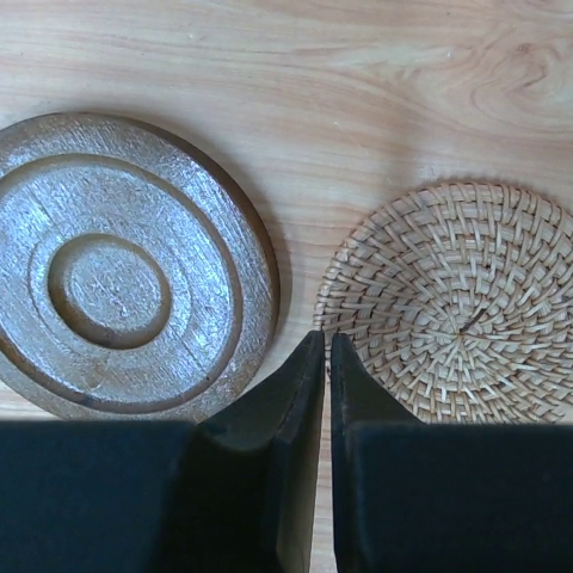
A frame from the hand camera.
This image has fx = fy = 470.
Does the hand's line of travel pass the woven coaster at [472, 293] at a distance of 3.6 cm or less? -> no
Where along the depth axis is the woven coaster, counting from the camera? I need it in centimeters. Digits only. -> 14.8
